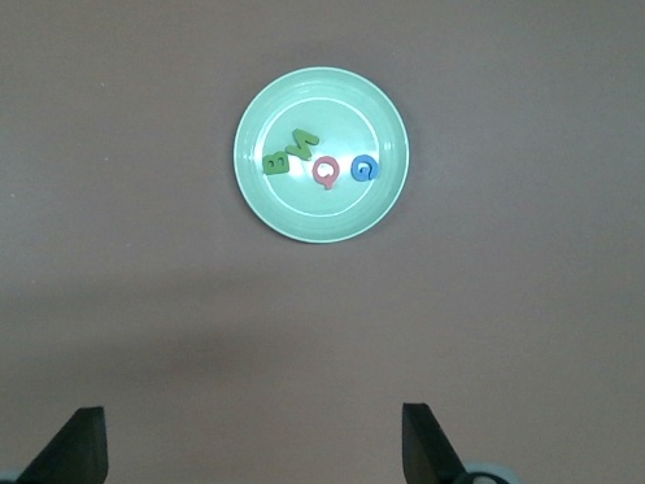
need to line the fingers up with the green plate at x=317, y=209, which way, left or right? Right
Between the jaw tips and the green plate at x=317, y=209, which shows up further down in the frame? The jaw tips
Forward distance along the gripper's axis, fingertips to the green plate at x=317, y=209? 17.0 in
